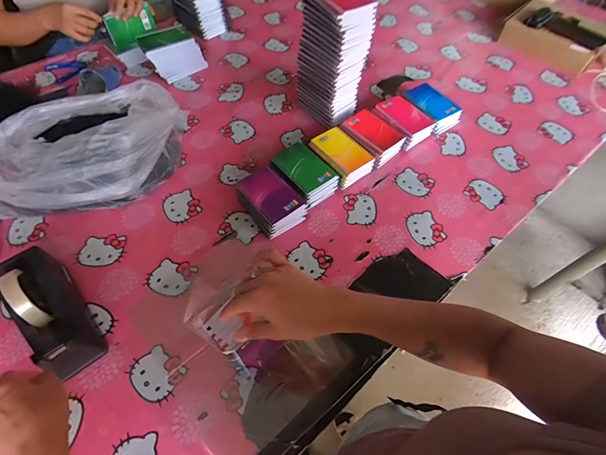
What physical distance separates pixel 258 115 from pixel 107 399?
2.326 feet

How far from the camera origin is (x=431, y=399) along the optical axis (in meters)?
1.273

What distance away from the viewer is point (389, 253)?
68.6 centimetres

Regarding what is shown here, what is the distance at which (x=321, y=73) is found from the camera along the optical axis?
2.565 feet

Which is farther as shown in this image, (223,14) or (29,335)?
(223,14)

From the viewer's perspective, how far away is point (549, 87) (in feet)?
3.669

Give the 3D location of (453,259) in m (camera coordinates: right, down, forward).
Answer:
(0.308, 0.065, 0.684)

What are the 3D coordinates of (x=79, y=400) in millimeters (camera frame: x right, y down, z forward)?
(-352, 272, 526)

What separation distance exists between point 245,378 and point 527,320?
166.6 cm

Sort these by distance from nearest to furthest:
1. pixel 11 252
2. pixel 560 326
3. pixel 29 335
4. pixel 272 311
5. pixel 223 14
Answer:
pixel 272 311 < pixel 29 335 < pixel 11 252 < pixel 223 14 < pixel 560 326

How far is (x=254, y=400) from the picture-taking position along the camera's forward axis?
0.535 metres

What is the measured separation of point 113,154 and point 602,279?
99.17 inches

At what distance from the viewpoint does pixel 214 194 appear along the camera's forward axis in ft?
2.466

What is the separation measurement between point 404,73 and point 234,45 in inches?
22.03

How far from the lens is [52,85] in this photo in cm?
94.4

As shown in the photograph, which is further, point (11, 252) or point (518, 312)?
point (518, 312)

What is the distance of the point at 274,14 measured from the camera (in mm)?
1185

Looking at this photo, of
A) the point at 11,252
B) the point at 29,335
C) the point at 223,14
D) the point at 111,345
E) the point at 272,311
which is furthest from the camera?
the point at 223,14

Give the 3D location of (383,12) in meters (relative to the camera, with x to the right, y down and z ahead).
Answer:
(0.294, -0.781, 1.216)

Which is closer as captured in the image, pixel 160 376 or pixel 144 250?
pixel 160 376

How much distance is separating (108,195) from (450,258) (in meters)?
0.704

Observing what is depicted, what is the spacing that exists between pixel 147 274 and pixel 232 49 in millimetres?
807

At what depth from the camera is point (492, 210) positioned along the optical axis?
0.757 meters
